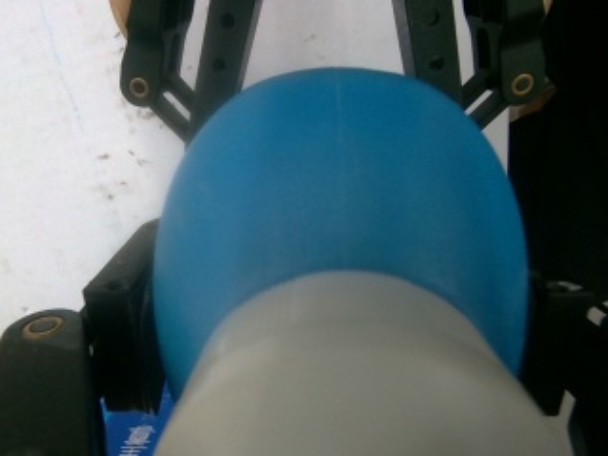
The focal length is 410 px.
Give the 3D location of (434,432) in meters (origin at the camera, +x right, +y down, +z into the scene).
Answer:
(0.015, 0.023, 0.047)

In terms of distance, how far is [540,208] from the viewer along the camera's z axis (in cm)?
45.1

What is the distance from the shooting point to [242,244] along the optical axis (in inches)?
2.98

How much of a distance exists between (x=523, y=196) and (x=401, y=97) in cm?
43.9

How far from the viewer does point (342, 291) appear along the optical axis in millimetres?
66

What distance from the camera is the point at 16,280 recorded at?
0.348m

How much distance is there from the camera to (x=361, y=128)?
0.080 meters

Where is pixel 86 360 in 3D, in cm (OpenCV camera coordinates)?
(-3.8, 2.3, 6.9)

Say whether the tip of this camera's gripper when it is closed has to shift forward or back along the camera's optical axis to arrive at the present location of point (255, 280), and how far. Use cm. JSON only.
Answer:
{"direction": "back", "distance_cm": 4.1}

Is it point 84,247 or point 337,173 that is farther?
point 84,247

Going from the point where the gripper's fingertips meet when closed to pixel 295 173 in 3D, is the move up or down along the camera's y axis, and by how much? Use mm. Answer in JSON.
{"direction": "up", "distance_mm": 18}

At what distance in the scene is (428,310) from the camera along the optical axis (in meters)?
0.063

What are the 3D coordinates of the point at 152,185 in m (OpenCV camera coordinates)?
(-0.116, -0.033, 0.310)

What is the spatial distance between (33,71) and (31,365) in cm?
29.7

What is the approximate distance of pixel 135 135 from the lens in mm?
296

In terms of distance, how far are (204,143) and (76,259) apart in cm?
30.7

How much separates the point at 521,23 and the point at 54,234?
35.1cm

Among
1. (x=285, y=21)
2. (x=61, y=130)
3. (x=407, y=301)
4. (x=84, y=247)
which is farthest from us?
(x=84, y=247)

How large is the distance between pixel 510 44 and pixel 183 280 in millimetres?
88

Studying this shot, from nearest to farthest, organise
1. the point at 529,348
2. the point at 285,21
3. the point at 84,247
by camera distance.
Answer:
the point at 529,348 → the point at 285,21 → the point at 84,247

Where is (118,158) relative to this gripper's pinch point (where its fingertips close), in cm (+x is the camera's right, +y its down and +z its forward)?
(-14.2, -6.0, 18.9)

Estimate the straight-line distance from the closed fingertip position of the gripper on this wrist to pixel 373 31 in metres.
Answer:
0.206

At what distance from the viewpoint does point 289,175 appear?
3.05 inches

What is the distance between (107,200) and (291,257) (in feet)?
0.945

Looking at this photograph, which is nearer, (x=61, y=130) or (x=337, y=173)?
(x=337, y=173)

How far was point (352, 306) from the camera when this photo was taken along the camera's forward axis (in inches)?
2.43

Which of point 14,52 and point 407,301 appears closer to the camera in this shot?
point 407,301
